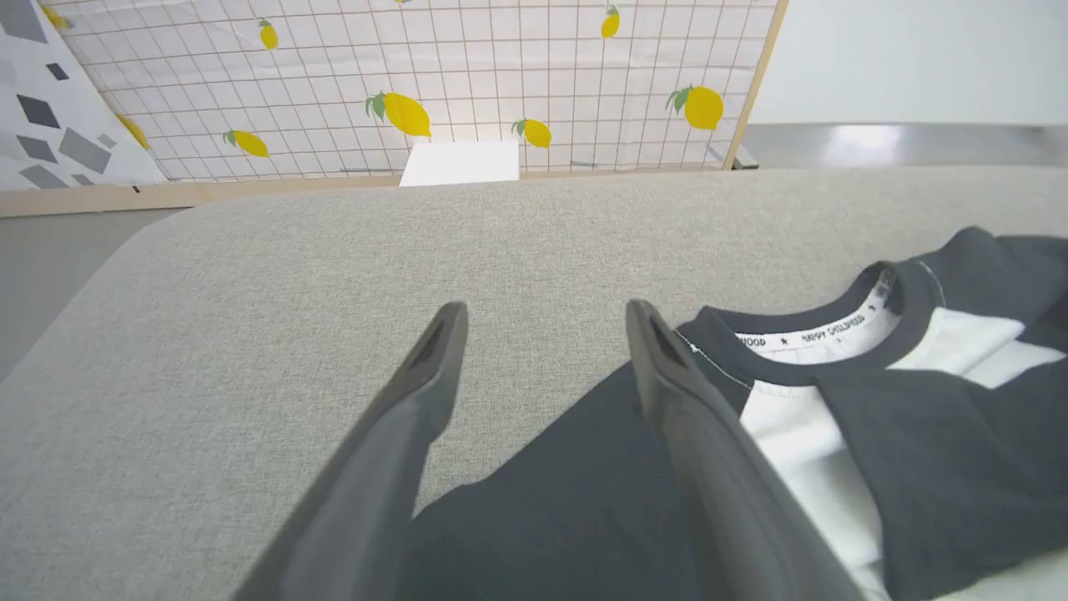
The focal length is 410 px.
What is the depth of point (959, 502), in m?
0.15
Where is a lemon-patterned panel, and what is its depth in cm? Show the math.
Position in the image: (501, 76)
Endpoints: (99, 91), (752, 91)
Apparent size = 752 - 99 = 653 px
Actual size ≈ 125.6 cm
Distance from the camera = focal length * actual size / apparent size = 410 * 125.6 / 653 = 78.9 cm
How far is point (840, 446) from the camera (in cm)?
17.7
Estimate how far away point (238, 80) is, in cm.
74.7
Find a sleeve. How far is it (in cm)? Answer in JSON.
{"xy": [576, 502], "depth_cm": 17.8}
